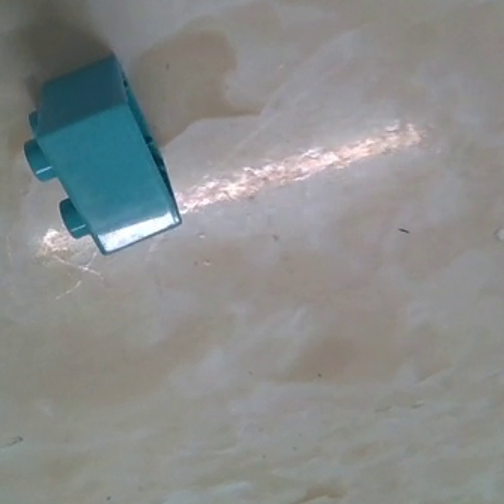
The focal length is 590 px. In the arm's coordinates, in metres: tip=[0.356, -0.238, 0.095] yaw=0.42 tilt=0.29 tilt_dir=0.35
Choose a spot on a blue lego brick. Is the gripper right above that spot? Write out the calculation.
Blue lego brick: pixel (101, 158)
Spot straight below the gripper: (165, 183)
Gap right in the image ≈ -0.017 m
Gap up in the image ≈ 0.024 m
Image right, in the arm's axes = (cos(yaw), sin(yaw)) = (cos(0.42), sin(0.42)) = (0.913, 0.408)
Image up, in the arm's axes = (-sin(yaw), cos(yaw)) = (-0.408, 0.913)
Move = gap right · image right + gap up · image up = -0.017 · (0.913, 0.408) + 0.024 · (-0.408, 0.913) = (-0.025, 0.015) m
Target = tip + move = (0.356, -0.238) + (-0.025, 0.015) = (0.331, -0.223) m
Length of the move = √((-0.025)² + 0.015²) = 0.029 m
Lined up (within 0.02 m)? 0.029 ≥ 0.02, so no
